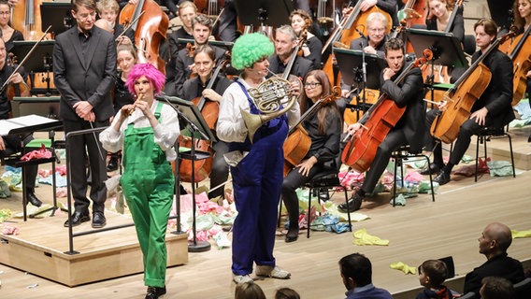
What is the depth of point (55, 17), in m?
17.131
